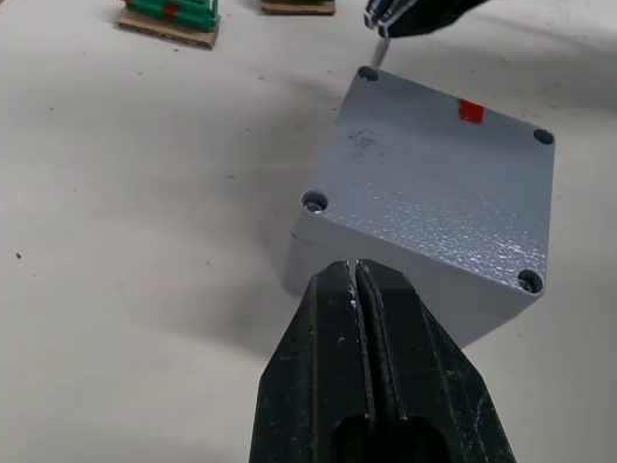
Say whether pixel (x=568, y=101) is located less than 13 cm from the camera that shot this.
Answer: no
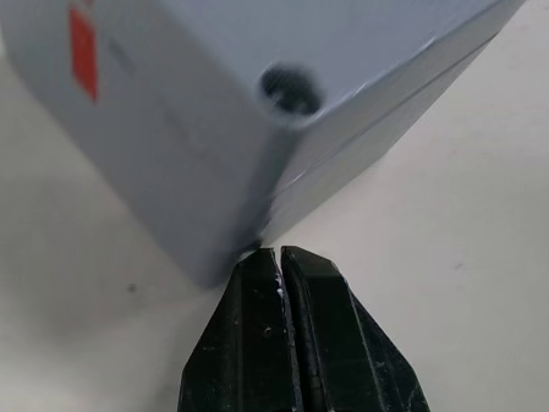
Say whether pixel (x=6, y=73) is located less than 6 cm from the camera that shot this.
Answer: no
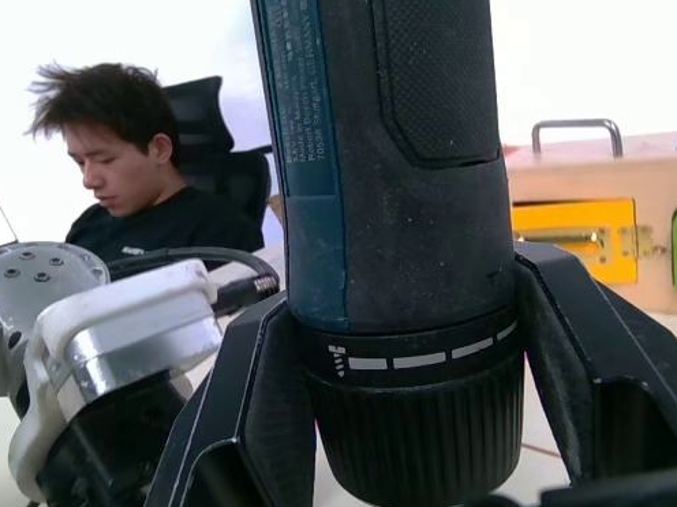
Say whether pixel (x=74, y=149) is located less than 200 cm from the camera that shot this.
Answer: yes
